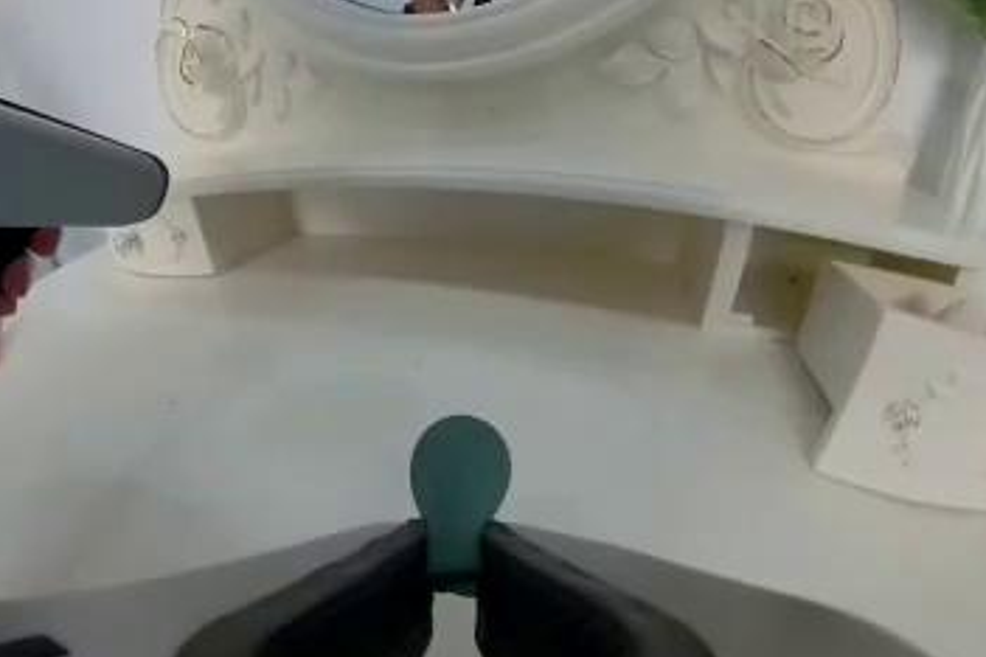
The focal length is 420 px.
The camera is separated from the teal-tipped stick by 11.2cm.
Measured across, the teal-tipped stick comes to 2.2cm.
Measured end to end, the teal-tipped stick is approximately 4.8cm.
